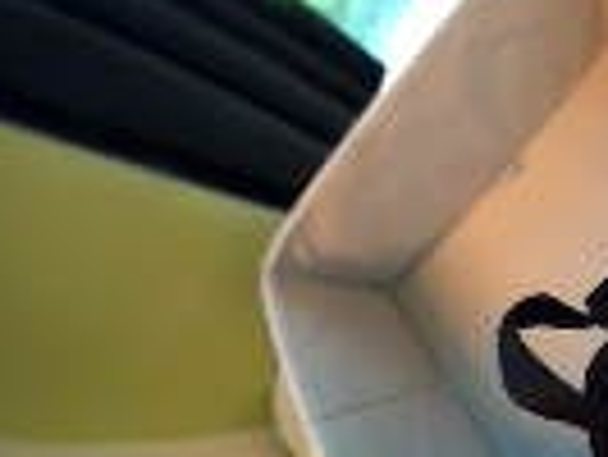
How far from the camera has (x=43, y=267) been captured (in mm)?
330

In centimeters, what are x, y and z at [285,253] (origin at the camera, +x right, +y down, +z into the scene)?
(-1.6, 2.2, 30.7)

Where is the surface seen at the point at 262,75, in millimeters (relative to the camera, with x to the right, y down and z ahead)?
(-71, -259, 564)

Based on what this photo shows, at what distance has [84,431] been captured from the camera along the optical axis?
37.2 centimetres

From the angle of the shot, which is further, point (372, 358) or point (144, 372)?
point (144, 372)

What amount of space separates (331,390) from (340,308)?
0.085 metres

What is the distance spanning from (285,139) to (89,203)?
32.5 centimetres

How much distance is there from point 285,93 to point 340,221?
38.6 centimetres

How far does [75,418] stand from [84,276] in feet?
0.606

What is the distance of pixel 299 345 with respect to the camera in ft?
0.888

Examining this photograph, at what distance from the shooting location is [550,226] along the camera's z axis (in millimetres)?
262

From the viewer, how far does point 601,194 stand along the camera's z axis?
0.232 m

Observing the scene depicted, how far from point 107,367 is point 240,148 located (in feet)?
1.183

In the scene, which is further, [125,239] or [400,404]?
[125,239]

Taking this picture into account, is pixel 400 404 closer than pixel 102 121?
Yes

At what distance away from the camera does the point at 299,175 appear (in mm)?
603

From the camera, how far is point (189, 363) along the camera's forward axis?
45.4 cm

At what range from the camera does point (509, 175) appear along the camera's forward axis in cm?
30.0

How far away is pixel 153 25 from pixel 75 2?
0.395ft

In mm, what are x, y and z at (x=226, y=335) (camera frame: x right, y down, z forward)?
(-107, 150, 481)

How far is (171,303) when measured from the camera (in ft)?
1.403
